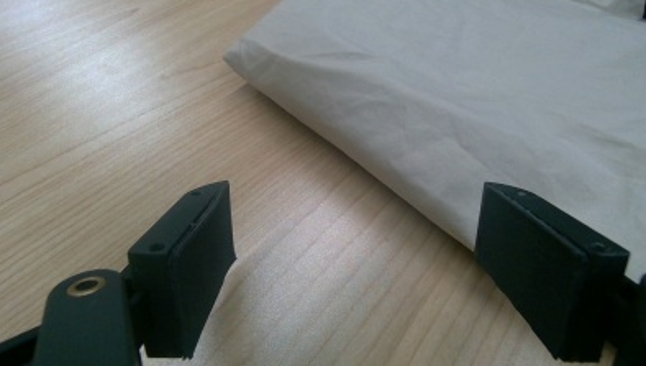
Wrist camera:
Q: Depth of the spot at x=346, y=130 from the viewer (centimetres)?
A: 12.1 cm
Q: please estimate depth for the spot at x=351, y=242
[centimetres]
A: 12.3 cm
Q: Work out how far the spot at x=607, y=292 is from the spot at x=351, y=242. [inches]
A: 2.9 in
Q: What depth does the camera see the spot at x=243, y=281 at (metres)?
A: 0.113 m
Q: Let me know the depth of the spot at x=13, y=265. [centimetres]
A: 11.1 cm
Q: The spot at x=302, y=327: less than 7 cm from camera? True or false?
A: False
